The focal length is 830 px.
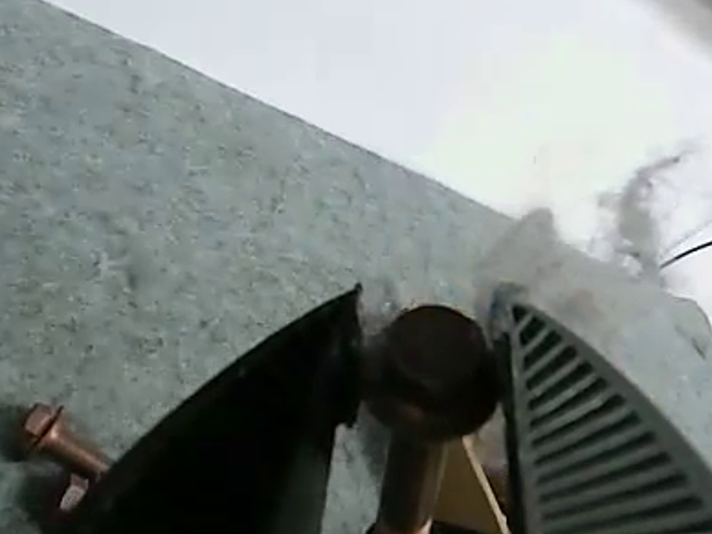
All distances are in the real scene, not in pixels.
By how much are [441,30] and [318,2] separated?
0.291 feet

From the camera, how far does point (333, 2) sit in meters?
0.503

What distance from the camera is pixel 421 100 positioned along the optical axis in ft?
1.893

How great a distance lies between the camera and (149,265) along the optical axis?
0.371m

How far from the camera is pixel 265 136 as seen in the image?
0.511m

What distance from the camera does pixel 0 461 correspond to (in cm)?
27.2

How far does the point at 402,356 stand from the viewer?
12.5 cm

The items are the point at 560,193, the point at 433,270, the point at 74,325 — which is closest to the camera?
the point at 74,325

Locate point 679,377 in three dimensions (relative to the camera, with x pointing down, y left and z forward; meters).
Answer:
(0.092, -0.271, 0.690)

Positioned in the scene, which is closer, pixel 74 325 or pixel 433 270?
pixel 74 325

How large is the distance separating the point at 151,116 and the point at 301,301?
0.431ft

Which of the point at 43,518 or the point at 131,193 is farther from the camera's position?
the point at 131,193

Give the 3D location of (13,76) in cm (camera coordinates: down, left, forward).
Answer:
(-9.1, 16.2, 39.9)

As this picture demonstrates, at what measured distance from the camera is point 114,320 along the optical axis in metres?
0.338

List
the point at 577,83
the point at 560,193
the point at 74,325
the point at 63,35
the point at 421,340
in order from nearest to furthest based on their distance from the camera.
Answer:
the point at 421,340, the point at 74,325, the point at 63,35, the point at 577,83, the point at 560,193

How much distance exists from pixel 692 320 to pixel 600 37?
1.183 feet

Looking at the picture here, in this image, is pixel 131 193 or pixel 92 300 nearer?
pixel 92 300

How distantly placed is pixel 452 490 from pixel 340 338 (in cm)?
24.4

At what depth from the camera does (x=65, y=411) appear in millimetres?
293

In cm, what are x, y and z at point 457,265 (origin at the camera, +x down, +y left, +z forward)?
(-0.1, -6.9, 56.0)

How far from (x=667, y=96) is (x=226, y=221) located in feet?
1.296

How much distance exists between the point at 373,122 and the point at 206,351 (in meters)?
0.272

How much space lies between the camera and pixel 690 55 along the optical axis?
616mm
